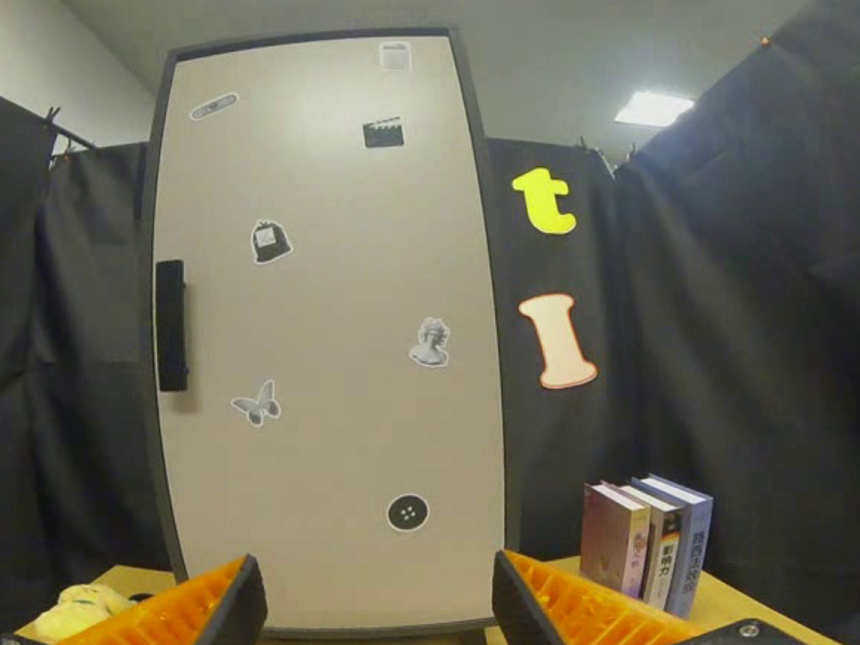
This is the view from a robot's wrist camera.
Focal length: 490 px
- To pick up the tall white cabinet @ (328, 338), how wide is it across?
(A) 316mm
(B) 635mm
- (A)
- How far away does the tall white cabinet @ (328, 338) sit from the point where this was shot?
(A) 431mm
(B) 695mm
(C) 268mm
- (A)
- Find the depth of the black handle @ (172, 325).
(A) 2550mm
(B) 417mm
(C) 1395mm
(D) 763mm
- (B)
